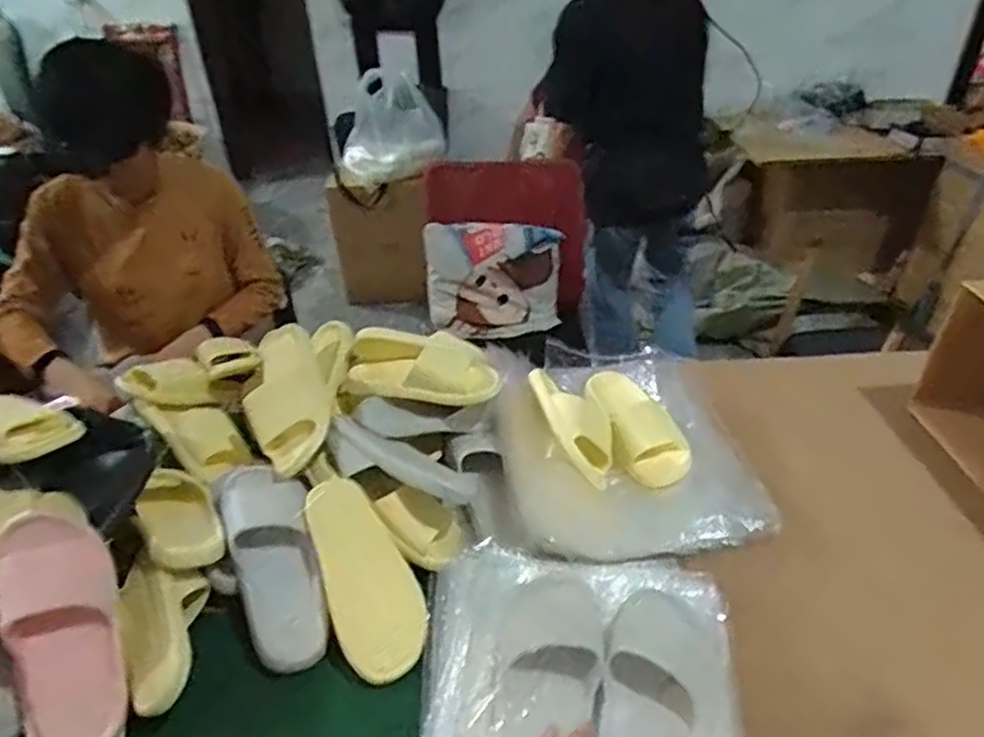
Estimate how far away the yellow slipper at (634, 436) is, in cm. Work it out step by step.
Edges: (597, 373), (675, 483)
Actual span parallel to the image plane ≈ 20.4 cm
Span in pixels = √((675 - 597)² + (483 - 373)²) = 135 px
Focal length ≈ 650 px
Depth = focal length · actual span / span in pixels = 650 · 20.4 / 135 = 98.2 cm
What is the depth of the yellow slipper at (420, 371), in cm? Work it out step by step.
Edges: (350, 358), (499, 376)
Actual span parallel to the image plane ≈ 23.2 cm
Span in pixels = √((499 - 350)² + (376 - 358)²) = 150 px
Depth = focal length · actual span / span in pixels = 650 · 23.2 / 150 = 100.5 cm
